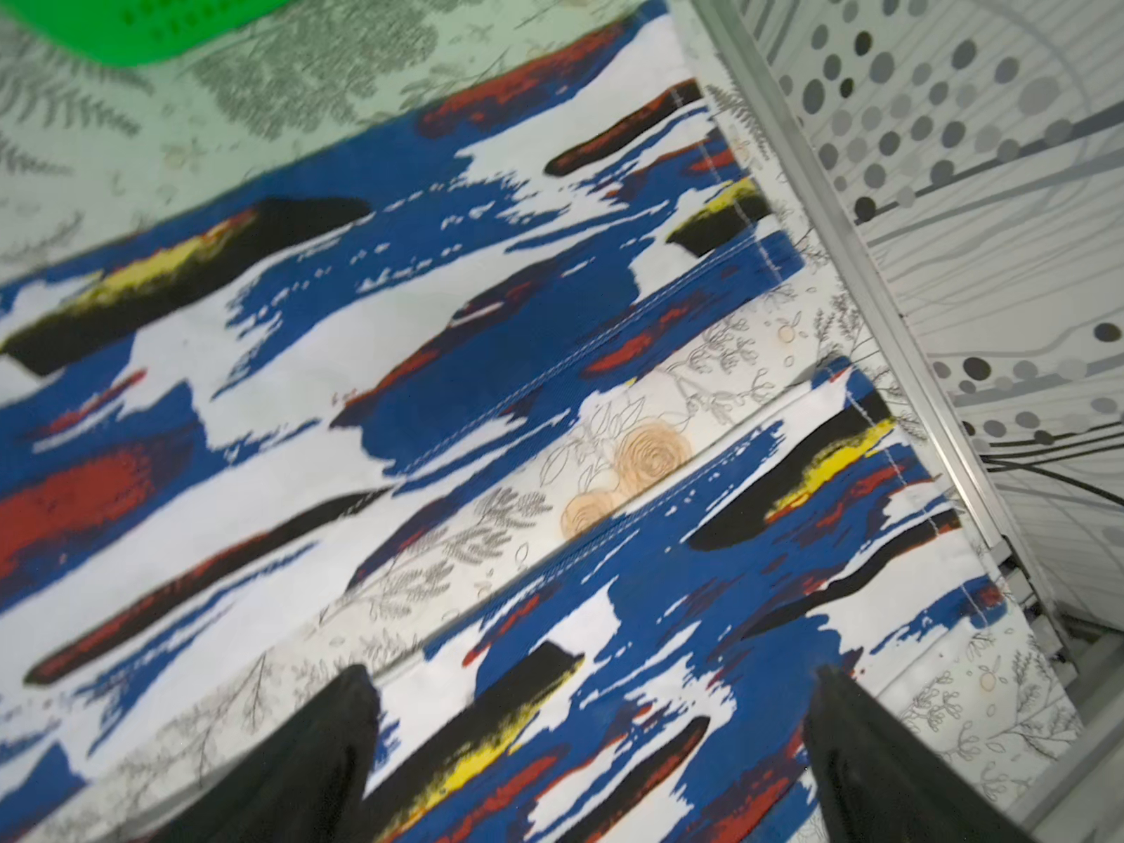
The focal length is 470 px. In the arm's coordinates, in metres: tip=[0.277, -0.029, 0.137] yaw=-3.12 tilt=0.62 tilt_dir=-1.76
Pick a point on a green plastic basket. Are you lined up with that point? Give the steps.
Green plastic basket: at (122, 33)
Spot straight below the gripper: (554, 578)
Offset right in the image ≈ -0.181 m
Offset up in the image ≈ 0.207 m
Image right, in the arm's axes = (cos(yaw), sin(yaw)) = (cos(-3.12), sin(-3.12)) = (-1.000, -0.022)
Image up, in the arm's axes = (-sin(yaw), cos(yaw)) = (0.022, -1.000)
Move = offset right · image right + offset up · image up = -0.181 · (-1.000, -0.022) + 0.207 · (0.022, -1.000) = (0.186, -0.203) m
Target = tip + move = (0.277, -0.029) + (0.186, -0.203) = (0.463, -0.232) m
Length of the move = √(0.186² + (-0.203)²) = 0.275 m
Lined up (within 0.02 m)? 0.275 ≥ 0.02, so no
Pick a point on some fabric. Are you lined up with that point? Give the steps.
Fabric: at (225, 408)
Spot straight below the gripper: (554, 578)
Offset right in the image ≈ -0.144 m
Offset up in the image ≈ 0.069 m
Image right, in the arm's axes = (cos(yaw), sin(yaw)) = (cos(-3.12), sin(-3.12)) = (-1.000, -0.022)
Image up, in the arm's axes = (-sin(yaw), cos(yaw)) = (0.022, -1.000)
Move = offset right · image right + offset up · image up = -0.144 · (-1.000, -0.022) + 0.069 · (0.022, -1.000) = (0.146, -0.066) m
Target = tip + move = (0.277, -0.029) + (0.146, -0.066) = (0.423, -0.095) m
Length of the move = √(0.146² + (-0.066)²) = 0.160 m
Lined up (within 0.02 m)? 0.160 ≥ 0.02, so no
